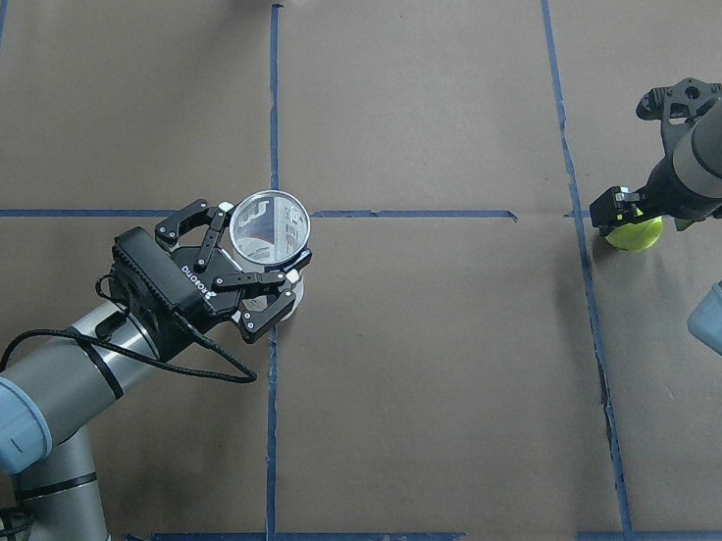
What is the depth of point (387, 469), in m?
0.79
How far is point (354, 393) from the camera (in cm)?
81.3
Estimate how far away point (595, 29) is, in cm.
101.0
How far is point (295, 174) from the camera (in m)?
0.92
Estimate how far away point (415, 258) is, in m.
0.88
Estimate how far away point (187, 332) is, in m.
0.60
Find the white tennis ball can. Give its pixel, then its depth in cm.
(268, 227), 74.2 cm
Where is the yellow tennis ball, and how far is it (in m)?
(637, 236), 0.834 m
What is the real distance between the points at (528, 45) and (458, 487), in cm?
63.9
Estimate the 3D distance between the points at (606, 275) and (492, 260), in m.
0.14
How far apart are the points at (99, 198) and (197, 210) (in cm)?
29.5
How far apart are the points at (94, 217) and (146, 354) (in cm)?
37.7
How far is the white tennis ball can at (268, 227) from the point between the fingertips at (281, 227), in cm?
6.7
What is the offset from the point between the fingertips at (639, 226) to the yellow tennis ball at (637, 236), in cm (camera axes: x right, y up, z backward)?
-1.0, -1.3, 1.5
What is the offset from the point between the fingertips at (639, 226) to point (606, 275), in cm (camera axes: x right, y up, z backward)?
-3.2, -6.0, -1.8
